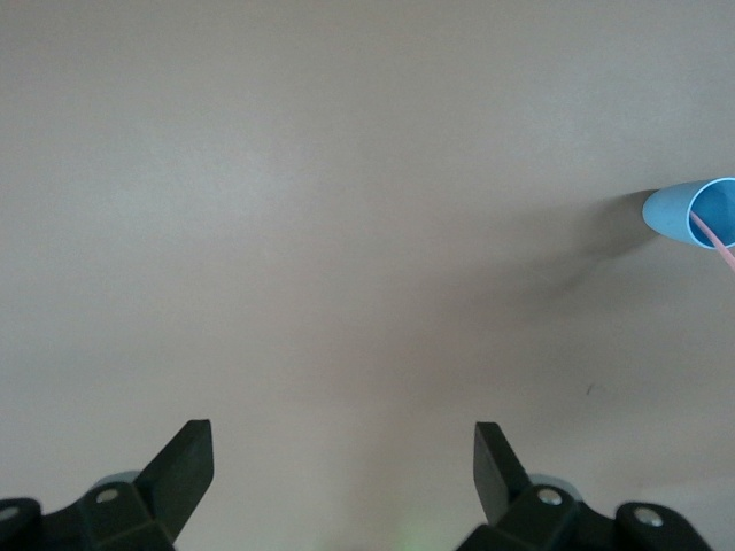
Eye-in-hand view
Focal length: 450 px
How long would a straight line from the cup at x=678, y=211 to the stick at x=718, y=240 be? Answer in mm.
53 mm
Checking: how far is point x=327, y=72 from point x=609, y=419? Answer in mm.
617 mm
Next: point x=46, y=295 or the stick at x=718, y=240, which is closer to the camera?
The stick at x=718, y=240
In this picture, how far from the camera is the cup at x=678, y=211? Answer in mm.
511 mm
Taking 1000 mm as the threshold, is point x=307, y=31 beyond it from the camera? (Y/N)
N
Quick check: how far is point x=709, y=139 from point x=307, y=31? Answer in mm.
527 mm
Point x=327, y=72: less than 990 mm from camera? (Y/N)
Y
